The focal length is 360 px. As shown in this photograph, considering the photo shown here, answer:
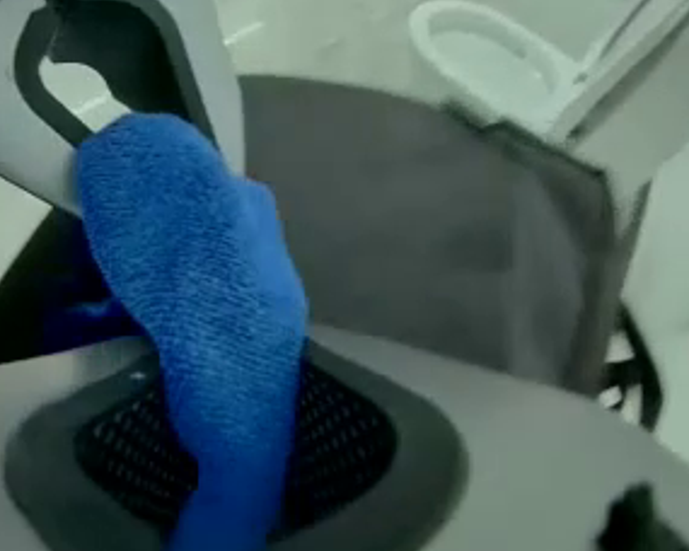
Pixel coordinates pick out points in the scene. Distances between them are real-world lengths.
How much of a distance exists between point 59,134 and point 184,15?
0.056 metres

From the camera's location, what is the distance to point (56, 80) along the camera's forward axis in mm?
871

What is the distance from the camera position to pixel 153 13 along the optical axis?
82 mm

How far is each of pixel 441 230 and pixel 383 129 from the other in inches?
2.77

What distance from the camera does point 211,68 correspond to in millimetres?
102

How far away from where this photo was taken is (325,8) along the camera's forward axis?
1.218m

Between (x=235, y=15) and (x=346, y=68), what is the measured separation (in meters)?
0.515

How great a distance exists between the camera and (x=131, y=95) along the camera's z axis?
11.8 centimetres

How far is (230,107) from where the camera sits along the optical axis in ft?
0.370

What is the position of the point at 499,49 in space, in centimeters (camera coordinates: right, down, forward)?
(42.9, -53.6, 81.2)

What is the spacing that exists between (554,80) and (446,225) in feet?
2.705

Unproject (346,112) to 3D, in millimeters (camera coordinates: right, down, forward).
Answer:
(5, -99, 212)

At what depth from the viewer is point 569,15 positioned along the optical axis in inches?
44.89

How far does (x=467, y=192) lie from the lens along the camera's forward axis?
0.210 m

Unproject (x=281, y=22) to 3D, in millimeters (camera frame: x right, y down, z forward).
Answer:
(-203, -945, 1142)

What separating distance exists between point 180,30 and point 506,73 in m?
0.927

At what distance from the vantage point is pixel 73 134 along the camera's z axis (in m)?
0.082
